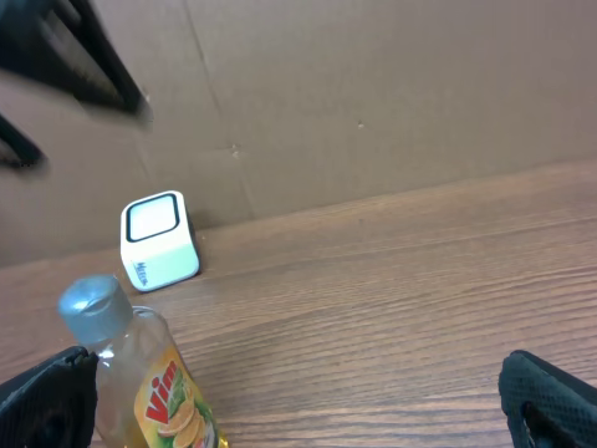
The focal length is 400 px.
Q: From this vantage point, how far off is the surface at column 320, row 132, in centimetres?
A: about 58.9 centimetres
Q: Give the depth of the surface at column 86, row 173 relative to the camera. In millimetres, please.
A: about 658 millimetres
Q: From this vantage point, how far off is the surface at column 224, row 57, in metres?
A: about 0.554 metres
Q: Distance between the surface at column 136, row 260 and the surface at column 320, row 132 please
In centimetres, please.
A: about 30.6 centimetres
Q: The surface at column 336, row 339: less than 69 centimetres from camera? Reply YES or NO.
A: YES
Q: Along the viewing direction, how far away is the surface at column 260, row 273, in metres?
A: about 0.504 metres
